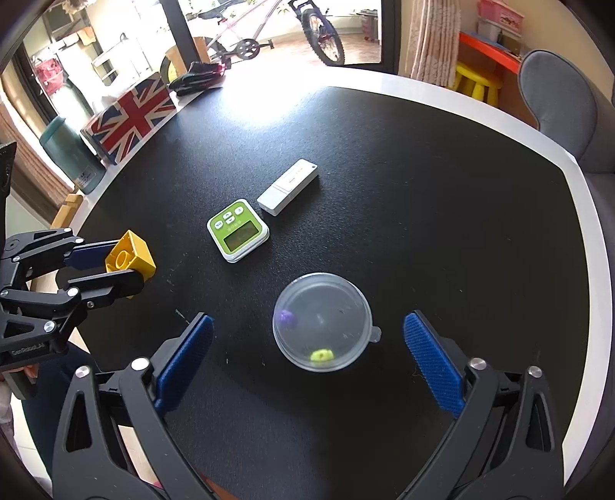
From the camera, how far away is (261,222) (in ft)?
0.576

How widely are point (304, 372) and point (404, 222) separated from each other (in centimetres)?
12.7

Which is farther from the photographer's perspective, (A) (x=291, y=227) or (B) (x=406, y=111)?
(B) (x=406, y=111)

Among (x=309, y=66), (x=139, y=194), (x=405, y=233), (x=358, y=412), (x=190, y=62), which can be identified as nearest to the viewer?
(x=358, y=412)

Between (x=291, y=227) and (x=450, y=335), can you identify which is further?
(x=291, y=227)

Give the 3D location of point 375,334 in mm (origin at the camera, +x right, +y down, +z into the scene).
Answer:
(41, 50, 131)

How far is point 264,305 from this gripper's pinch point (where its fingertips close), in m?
0.038

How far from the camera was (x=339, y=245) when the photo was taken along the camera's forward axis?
0.167 m

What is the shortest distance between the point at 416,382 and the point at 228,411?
0.394 feet

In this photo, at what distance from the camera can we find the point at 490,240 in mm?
150

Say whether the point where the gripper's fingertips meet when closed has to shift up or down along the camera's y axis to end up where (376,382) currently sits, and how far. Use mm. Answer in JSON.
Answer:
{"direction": "down", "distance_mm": 43}

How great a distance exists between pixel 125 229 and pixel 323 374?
25.3cm

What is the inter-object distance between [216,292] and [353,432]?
0.133 m

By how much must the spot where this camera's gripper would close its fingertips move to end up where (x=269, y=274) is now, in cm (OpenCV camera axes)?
(-2.7, -1.9, 3.5)

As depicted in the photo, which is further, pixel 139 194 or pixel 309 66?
pixel 309 66

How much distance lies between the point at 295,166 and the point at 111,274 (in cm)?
16.4

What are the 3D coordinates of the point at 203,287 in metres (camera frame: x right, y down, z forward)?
(-0.079, 0.029, 0.166)

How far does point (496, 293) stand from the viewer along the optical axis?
0.430ft

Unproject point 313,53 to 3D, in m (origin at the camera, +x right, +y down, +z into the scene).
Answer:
(0.054, -1.581, 1.416)

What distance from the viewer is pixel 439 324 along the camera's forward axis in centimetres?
13.1

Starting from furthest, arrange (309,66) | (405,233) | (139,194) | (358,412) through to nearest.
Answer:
(309,66), (139,194), (405,233), (358,412)

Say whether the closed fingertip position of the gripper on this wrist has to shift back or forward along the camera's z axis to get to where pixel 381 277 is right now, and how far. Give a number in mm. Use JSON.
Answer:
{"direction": "forward", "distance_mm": 23}

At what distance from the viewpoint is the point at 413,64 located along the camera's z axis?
836 millimetres

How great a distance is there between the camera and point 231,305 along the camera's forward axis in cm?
15.6

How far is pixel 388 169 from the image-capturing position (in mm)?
195

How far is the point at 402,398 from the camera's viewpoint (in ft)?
0.373
